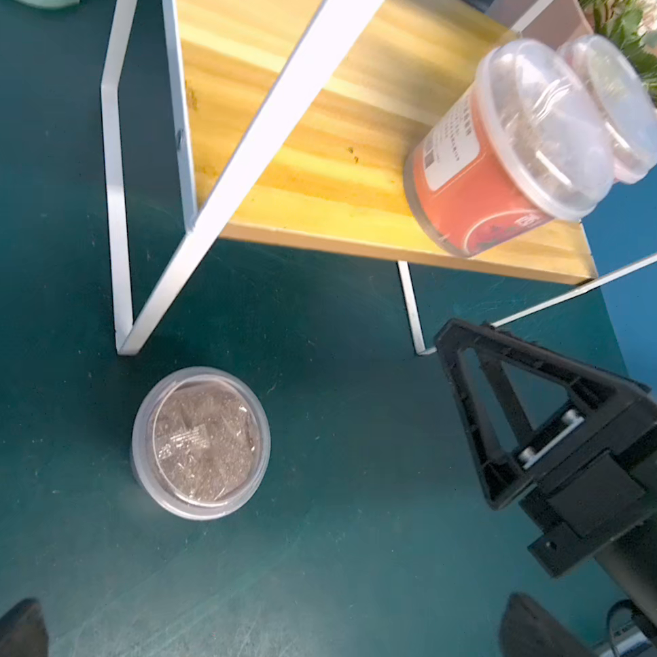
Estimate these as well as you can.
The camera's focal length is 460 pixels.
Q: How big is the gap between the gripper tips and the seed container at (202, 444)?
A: 15.7 cm
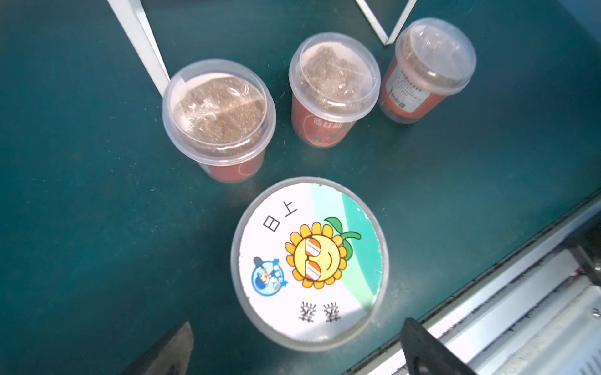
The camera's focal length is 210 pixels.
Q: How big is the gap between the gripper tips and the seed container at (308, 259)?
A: 2.6 cm
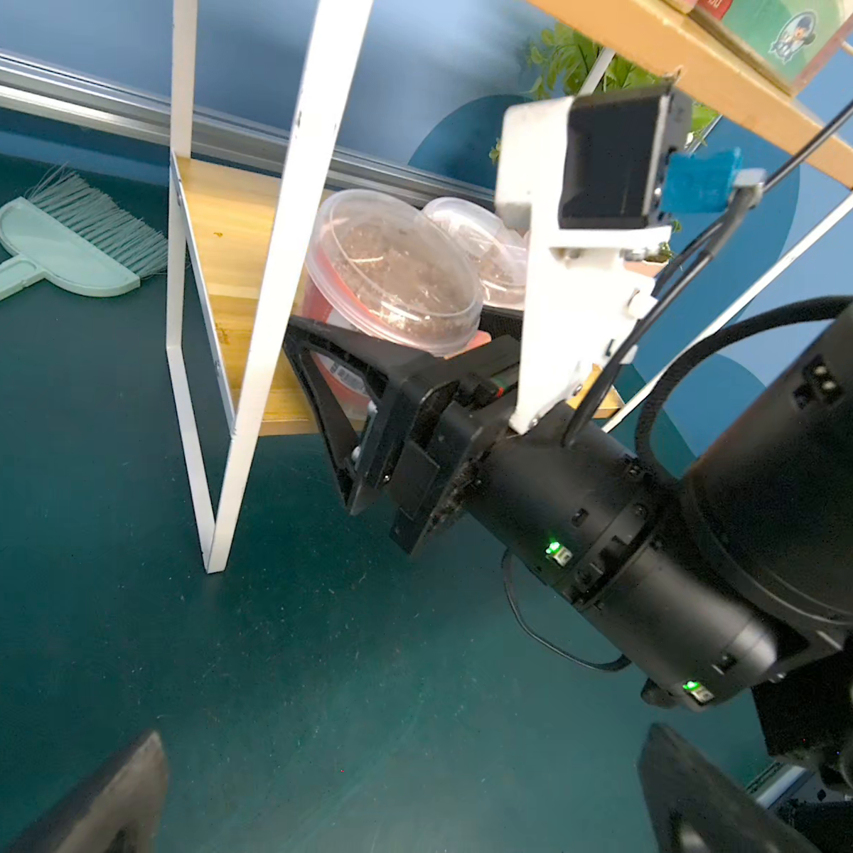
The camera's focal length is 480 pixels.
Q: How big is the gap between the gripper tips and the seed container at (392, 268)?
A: 15.4 cm
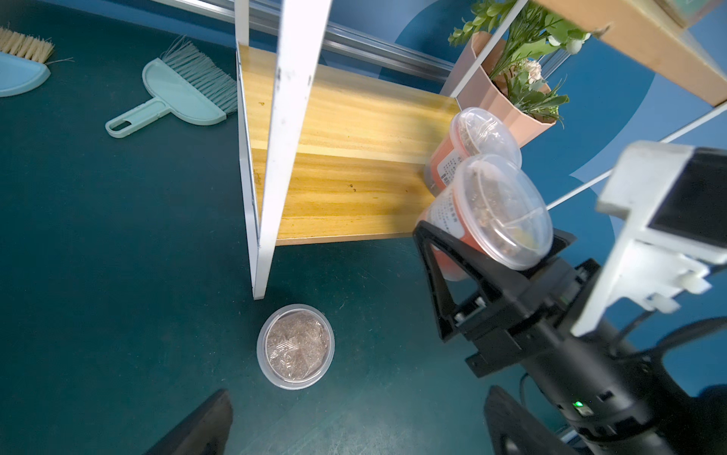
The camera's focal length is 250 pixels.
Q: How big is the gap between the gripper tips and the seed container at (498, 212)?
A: 13.1 cm
